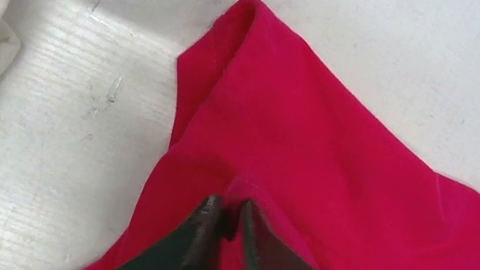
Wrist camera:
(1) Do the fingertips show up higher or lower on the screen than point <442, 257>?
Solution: higher
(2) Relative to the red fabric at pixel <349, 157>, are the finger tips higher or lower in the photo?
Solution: lower
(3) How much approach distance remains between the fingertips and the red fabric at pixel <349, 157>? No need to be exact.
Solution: ~3 inches
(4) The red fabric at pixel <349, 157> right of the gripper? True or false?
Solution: true
